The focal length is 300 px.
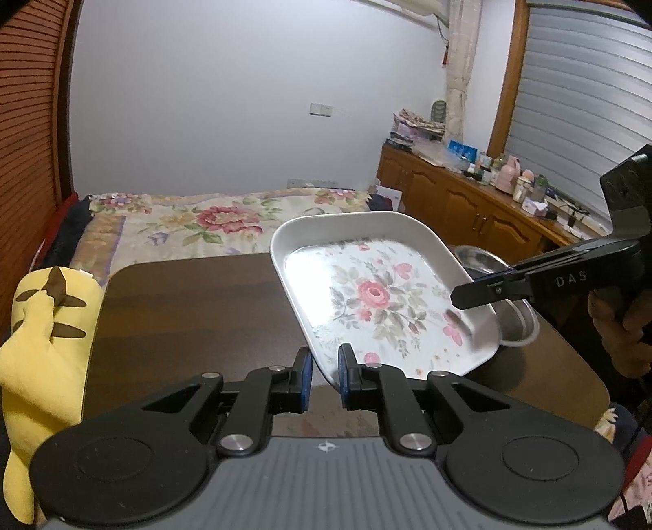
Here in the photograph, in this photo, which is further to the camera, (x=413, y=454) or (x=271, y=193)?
(x=271, y=193)

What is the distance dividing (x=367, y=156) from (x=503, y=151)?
1.100 meters

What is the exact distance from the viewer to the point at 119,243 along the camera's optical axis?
2.758 feet

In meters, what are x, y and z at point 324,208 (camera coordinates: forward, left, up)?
(1.398, 0.025, 0.344)

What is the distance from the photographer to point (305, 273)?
20.2 cm

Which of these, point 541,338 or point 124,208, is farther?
point 124,208

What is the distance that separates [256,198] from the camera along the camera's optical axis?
4.618ft

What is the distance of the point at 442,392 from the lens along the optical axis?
7.9 cm

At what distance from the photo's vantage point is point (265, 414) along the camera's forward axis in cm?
7.0

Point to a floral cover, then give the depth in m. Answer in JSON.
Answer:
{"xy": [203, 224], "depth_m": 1.078}

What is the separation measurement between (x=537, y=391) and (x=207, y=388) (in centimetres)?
40.1

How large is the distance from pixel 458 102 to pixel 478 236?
1147mm

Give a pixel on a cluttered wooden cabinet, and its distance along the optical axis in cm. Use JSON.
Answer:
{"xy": [468, 203], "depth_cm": 158.4}

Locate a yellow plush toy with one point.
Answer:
(44,326)

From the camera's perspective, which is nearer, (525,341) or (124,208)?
(525,341)

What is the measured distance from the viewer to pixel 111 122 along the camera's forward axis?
55.51 inches

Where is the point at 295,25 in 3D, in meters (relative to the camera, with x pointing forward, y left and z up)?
(1.498, 0.235, 1.760)

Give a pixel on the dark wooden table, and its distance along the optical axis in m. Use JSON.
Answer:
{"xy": [195, 294], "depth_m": 0.360}

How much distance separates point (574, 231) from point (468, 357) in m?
1.641

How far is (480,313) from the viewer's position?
0.219 metres

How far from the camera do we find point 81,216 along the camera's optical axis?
854mm
